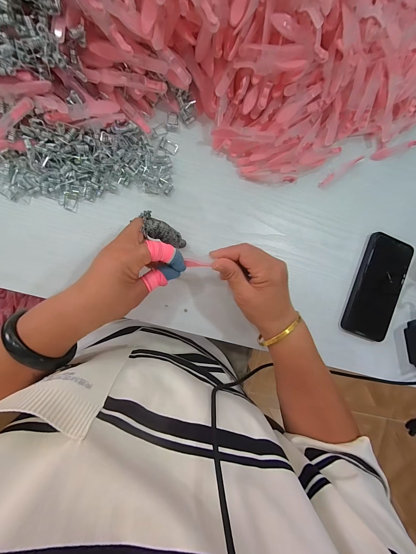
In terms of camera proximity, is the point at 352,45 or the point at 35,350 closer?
the point at 35,350

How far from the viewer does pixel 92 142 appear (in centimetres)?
28.4

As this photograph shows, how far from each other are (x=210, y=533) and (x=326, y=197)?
39.9cm

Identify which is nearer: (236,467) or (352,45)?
(236,467)

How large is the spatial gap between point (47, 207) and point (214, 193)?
0.212 metres

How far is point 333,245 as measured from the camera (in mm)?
365

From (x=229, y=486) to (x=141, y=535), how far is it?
0.073 m

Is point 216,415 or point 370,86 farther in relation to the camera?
point 370,86

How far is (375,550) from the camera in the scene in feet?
0.581

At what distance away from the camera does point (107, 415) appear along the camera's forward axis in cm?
20.3

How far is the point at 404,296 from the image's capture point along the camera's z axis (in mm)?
391

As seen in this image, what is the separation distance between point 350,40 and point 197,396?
0.446 m

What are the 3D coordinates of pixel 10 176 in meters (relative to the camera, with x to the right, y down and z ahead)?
(-0.232, -0.118, 0.285)

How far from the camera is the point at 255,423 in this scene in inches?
10.02

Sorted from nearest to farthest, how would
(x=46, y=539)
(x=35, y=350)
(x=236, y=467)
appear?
1. (x=46, y=539)
2. (x=236, y=467)
3. (x=35, y=350)

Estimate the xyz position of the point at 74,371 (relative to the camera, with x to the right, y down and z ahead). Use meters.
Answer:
(-0.127, 0.090, 0.231)

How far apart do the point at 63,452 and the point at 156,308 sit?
0.571ft

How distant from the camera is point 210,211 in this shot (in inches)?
13.22

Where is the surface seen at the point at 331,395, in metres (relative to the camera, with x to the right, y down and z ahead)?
(0.153, 0.147, 0.301)

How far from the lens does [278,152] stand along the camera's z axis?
1.063ft

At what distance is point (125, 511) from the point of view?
0.156 m

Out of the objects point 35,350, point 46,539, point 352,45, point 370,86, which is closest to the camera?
point 46,539

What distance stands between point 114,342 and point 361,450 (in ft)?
1.133
